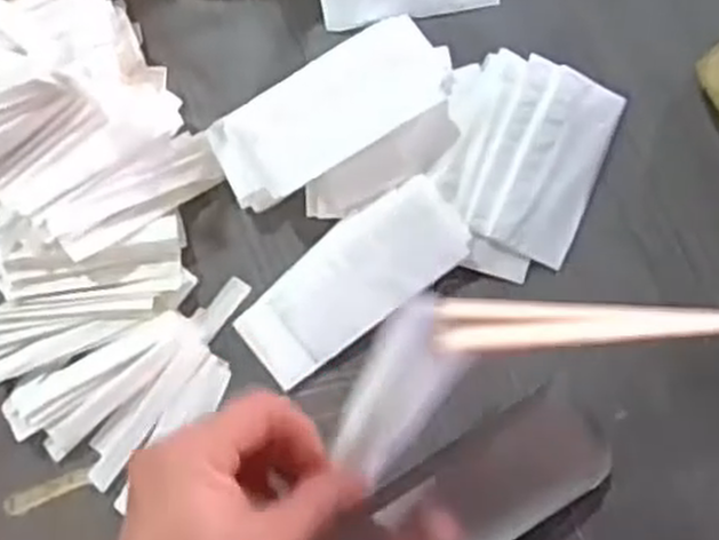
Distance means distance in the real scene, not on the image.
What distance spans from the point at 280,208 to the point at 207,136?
54mm

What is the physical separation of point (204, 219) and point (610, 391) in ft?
0.759

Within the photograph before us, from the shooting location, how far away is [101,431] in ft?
1.544

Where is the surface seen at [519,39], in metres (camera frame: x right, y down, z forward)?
(0.087, -0.125, 0.481)

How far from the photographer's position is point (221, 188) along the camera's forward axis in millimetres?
483

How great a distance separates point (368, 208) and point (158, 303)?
4.77 inches

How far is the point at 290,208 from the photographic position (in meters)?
0.480

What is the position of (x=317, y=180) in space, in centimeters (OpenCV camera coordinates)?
(-2.3, -4.8, 48.1)

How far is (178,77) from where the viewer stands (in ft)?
1.617

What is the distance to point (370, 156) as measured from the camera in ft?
1.580

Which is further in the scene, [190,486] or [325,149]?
[325,149]

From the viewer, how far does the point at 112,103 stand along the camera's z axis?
1.475 ft

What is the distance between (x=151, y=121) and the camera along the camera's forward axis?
0.462 metres

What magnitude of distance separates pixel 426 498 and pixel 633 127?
0.717 ft

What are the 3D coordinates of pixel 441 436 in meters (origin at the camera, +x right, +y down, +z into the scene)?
(0.041, 0.083, 0.455)

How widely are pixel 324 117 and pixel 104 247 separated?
0.132 metres

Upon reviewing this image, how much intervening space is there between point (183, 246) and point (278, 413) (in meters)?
0.147

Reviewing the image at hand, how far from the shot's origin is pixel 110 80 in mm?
447

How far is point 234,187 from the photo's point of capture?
0.467 metres

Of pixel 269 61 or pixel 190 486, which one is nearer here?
pixel 190 486
